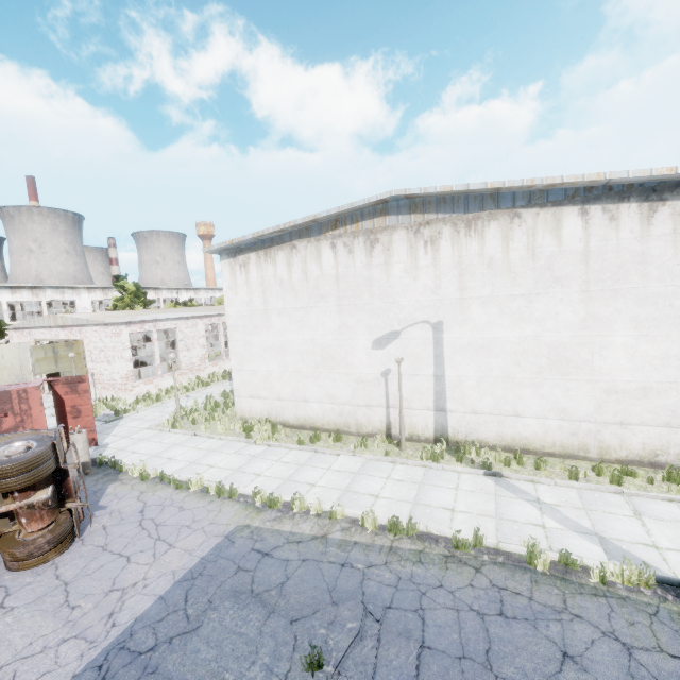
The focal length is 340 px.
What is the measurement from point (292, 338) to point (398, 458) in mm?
6408

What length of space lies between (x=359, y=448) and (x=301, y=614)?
673 centimetres

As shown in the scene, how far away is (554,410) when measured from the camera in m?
10.8

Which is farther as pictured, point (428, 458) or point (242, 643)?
point (428, 458)

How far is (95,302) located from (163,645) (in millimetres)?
61605

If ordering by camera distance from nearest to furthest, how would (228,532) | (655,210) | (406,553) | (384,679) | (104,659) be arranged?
(384,679), (104,659), (406,553), (228,532), (655,210)

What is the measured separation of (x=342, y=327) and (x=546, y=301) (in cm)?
694

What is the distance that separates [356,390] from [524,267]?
285 inches

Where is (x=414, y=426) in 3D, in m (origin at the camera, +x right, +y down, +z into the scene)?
(2.80, 3.24, 12.72)

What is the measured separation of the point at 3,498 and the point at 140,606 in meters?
4.21

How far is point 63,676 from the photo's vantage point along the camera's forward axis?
5.23 meters

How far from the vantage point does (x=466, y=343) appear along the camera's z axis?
1160cm

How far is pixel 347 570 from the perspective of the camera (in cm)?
694

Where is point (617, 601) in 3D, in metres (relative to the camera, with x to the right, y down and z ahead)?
(4.80, 4.53, 5.88)

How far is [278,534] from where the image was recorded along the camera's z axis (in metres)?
8.12

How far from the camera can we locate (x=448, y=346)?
38.9 feet

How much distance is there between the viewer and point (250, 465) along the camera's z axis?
1174 centimetres

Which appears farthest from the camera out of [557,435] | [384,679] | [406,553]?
[557,435]

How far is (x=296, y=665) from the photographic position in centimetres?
517

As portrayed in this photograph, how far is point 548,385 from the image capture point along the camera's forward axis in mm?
10781

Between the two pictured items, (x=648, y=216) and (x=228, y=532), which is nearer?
(x=228, y=532)

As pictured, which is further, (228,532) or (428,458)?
(428,458)

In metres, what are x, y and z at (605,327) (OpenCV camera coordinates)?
(7.80, -0.36, 10.01)
